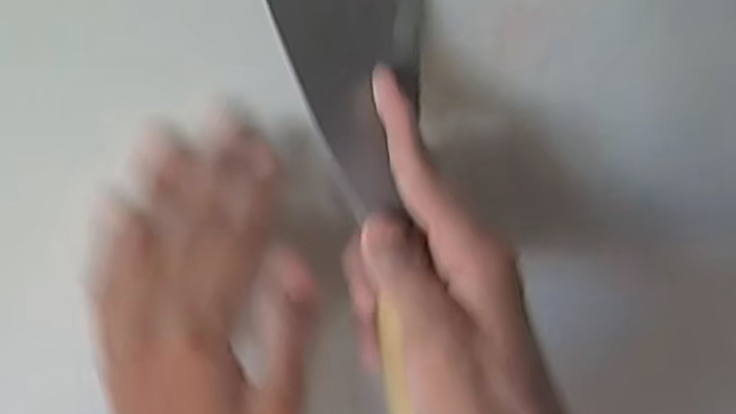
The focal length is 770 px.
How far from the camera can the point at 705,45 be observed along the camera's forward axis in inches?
18.01

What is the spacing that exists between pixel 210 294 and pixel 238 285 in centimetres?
1.1

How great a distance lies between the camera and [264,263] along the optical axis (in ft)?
0.987

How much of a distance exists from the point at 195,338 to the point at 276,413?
0.137ft

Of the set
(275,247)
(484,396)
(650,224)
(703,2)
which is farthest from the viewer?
(650,224)

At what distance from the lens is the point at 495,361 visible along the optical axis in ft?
0.916

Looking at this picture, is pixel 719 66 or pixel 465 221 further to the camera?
pixel 719 66

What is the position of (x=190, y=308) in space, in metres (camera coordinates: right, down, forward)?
(-0.067, 0.039, 0.290)

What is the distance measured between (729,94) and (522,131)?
151mm

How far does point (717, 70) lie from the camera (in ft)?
1.527

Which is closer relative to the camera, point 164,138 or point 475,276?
point 475,276

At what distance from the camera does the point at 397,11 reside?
1.049ft

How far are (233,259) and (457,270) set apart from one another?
0.086m

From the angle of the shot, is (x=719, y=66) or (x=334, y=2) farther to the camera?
(x=719, y=66)

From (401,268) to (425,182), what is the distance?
0.112 ft

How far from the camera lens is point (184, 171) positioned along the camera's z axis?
32.7 centimetres

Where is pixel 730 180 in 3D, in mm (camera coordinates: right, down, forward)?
(231, -17, 505)

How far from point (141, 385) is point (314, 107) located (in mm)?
126

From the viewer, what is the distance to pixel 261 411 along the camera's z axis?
0.289 meters

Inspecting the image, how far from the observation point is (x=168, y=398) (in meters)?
0.288

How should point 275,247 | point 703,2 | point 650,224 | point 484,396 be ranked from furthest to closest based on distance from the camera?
point 650,224
point 703,2
point 275,247
point 484,396

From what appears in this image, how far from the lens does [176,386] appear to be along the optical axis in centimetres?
28.7

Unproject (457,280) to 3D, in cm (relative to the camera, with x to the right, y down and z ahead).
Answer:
(3.3, 2.7, 28.9)
